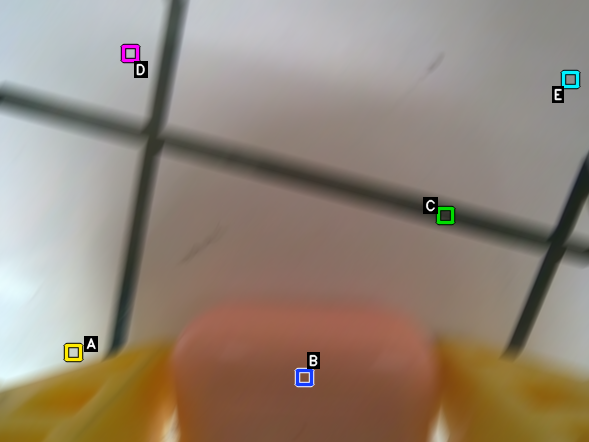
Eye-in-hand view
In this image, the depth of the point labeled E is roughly 0.079 metres.
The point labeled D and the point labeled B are 0.081 metres apart.
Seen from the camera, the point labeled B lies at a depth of 0.073 metres.
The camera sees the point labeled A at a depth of 0.098 metres.
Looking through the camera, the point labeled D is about 0.083 metres away.
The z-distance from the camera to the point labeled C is 0.086 metres.
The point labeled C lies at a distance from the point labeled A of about 0.103 metres.
